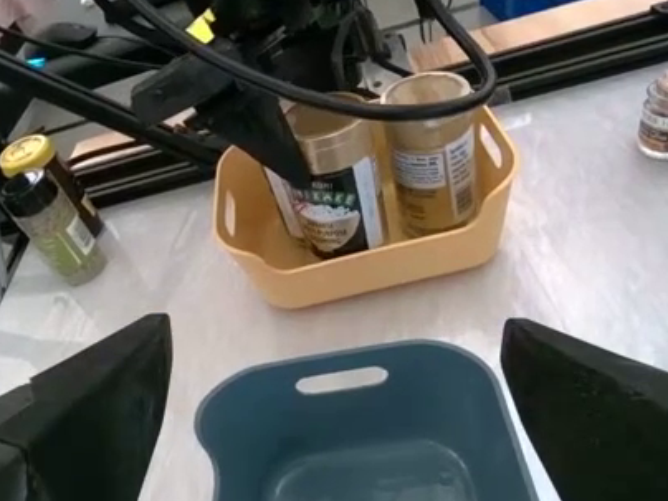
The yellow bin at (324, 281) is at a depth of 374 mm.
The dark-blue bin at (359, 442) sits 303 mm from the camera.
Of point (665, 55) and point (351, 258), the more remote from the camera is point (665, 55).
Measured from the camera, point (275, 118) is 295 mm away.
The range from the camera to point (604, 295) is 360 mm.
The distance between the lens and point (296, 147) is 315 mm.
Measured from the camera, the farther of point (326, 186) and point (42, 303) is point (42, 303).
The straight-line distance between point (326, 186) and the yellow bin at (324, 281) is 71 mm.
